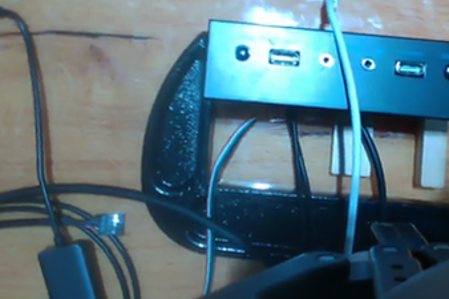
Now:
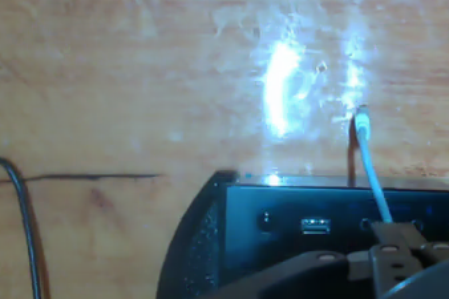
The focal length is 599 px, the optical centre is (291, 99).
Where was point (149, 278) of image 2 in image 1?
[138, 126]
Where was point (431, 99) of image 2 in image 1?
out of view
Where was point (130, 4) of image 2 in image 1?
out of view
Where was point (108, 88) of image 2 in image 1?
out of view
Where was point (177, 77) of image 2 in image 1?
out of view
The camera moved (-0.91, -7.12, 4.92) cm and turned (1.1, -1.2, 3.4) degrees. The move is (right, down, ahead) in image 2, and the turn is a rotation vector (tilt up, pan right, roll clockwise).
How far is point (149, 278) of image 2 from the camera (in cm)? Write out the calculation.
Match in image 1: (138, 126)
Lens distortion: small
Without the rotation = (138, 126) rotated by (-1.1, 1.2, -3.4) degrees = (153, 146)
Disparity in y = 146 − 278 = -132 px
Pixels from centre = 146 − 99 = 47 px
Depth = (focal length × move down − pixels from centre × move ahead) / disparity = (599 × (-7.12) − 47 × 4.92) / (-132) = (-4264.88 − 231.24) / (-132) = -4496.12 / (-132) = 34.1 cm
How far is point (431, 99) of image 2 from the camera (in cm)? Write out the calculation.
Match in image 1: out of view, so can't triangulate
Estimated depth ≈ 35.0 cm
